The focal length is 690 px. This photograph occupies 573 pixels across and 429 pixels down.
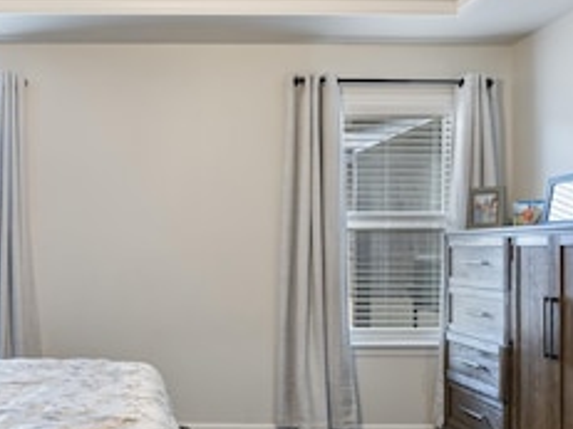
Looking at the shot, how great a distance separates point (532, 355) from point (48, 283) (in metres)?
2.64

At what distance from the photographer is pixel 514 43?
473 cm

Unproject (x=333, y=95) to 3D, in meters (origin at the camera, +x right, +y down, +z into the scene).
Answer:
(0.23, -0.71, 4.39)

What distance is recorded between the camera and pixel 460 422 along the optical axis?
13.5 ft

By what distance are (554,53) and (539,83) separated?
0.20m

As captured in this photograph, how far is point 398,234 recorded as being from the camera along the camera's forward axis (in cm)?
467

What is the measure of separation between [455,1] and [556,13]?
550mm

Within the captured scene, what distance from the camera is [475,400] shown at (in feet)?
13.0

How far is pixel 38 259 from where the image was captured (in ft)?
13.2

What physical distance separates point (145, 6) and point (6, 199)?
137cm

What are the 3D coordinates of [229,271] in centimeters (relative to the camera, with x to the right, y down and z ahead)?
(-38, 36, 427)

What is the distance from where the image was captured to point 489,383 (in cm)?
382

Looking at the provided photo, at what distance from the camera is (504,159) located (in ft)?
15.4

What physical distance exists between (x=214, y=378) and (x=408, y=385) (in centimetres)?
120

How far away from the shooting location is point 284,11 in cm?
388

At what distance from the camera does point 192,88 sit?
4.28 metres

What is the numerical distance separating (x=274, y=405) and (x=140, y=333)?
3.05 feet

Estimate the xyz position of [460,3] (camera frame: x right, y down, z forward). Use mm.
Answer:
(869, -1117, 4091)
